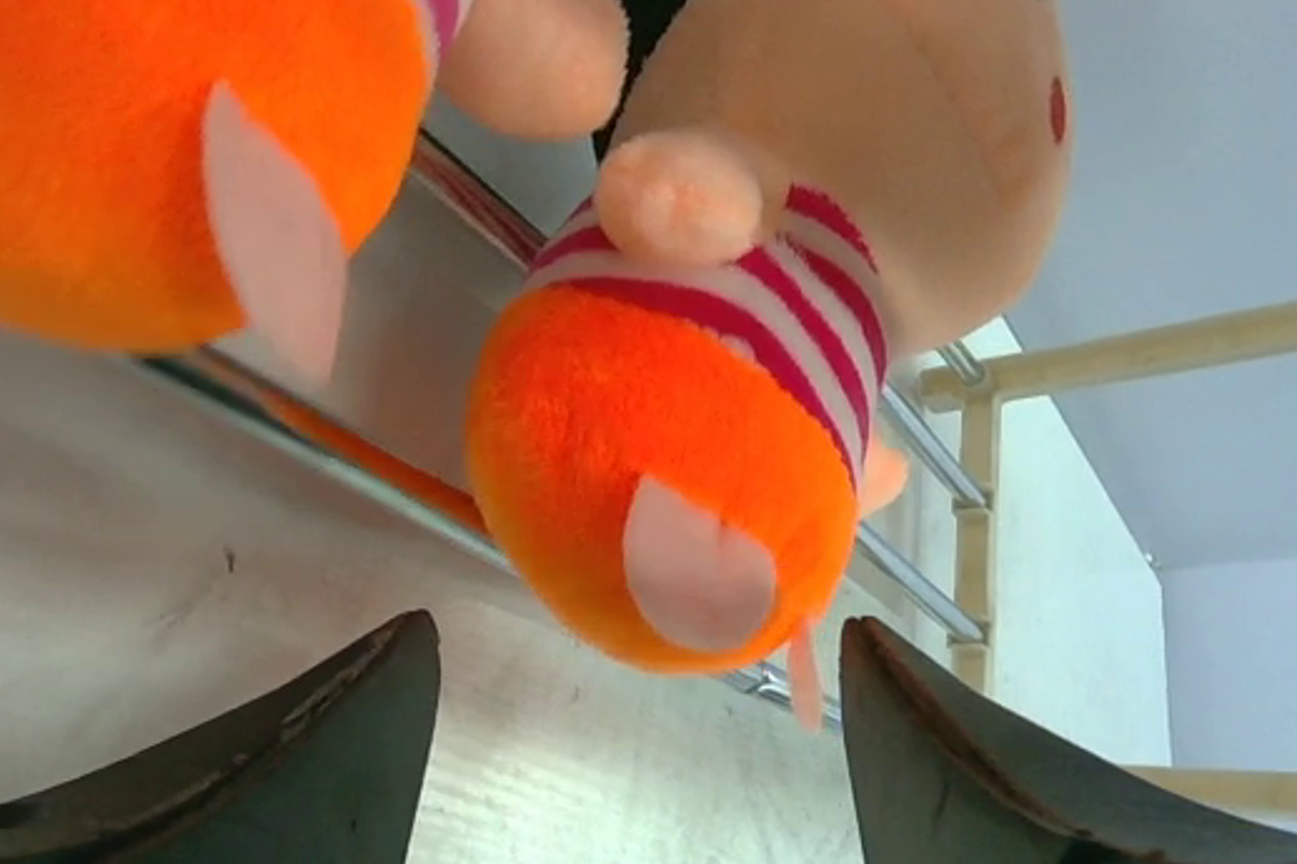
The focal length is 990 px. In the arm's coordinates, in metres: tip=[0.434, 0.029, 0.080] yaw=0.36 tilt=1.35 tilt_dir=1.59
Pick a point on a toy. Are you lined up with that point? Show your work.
Toy: at (840, 159)
Where the gripper would land, going straight down: (642, 632)
Gap right in the image ≈ 0.010 m
Gap up in the image ≈ 0.077 m
Image right, in the arm's axes = (cos(yaw), sin(yaw)) = (cos(0.36), sin(0.36)) = (0.936, 0.352)
Image up, in the arm's axes = (-sin(yaw), cos(yaw)) = (-0.352, 0.936)
Move = gap right × image right + gap up × image up = 0.010 × (0.936, 0.352) + 0.077 × (-0.352, 0.936) = (-0.018, 0.076) m
Target = tip + move = (0.434, 0.029) + (-0.018, 0.076) = (0.416, 0.105) m
Length of the move = √((-0.018)² + 0.076²) = 0.078 m
Lined up (within 0.02 m)? 0.078 ≥ 0.02, so no
